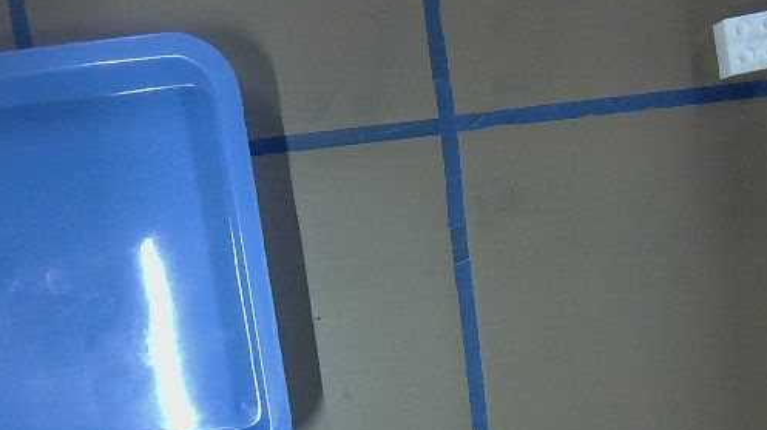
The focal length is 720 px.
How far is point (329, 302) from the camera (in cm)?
45.1
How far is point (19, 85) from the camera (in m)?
0.413
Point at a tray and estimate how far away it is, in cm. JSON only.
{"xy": [122, 356], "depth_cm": 45.3}
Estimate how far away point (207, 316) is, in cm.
45.0
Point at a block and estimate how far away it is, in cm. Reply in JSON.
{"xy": [750, 39], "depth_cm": 41.0}
